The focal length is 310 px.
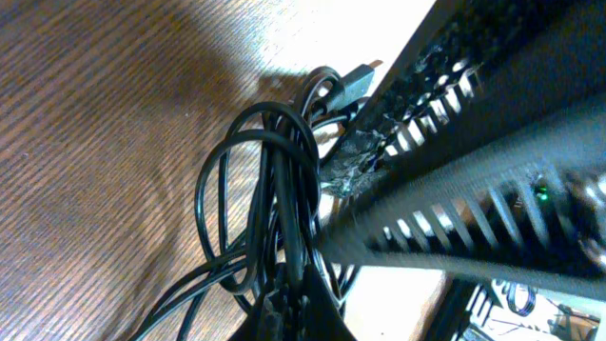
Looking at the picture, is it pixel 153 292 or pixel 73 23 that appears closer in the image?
pixel 73 23

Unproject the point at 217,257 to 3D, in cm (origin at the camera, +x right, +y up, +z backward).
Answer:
(-3.5, -3.5, -12.6)

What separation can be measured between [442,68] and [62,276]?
142mm

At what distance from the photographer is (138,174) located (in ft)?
0.384

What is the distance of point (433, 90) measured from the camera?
91 millimetres

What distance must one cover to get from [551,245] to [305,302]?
5.8cm

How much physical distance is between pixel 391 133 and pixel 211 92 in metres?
0.076

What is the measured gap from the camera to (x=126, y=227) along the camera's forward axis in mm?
117

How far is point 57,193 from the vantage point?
103 millimetres

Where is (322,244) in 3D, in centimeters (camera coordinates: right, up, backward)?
(0.6, -2.1, -8.9)

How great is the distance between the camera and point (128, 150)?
0.374ft

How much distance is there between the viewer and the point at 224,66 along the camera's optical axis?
0.429ft

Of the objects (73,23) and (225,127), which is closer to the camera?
(73,23)

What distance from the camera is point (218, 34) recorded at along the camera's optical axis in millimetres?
127

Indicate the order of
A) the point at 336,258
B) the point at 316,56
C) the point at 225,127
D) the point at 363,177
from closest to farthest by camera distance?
the point at 336,258, the point at 363,177, the point at 225,127, the point at 316,56

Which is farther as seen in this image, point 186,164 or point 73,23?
point 186,164

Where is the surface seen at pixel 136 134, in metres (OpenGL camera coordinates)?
(-0.062, 0.013, -0.115)

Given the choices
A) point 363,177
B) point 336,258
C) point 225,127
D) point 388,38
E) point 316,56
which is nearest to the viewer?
point 336,258

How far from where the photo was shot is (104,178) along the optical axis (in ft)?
0.363

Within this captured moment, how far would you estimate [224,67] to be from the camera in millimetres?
131

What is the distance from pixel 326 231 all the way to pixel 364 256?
0.041 feet

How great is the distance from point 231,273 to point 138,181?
5.1cm
